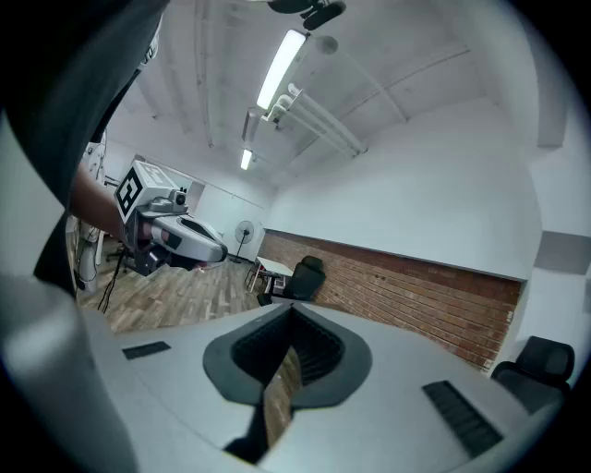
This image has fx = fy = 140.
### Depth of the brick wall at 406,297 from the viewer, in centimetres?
87.4cm or so.

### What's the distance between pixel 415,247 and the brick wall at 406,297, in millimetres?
Close to 397mm.

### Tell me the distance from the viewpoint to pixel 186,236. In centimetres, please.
Its depth is about 14.5cm.

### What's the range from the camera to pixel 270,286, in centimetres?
Approximately 185.3cm.

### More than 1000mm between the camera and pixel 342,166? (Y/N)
Y

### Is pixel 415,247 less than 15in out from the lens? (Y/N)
N

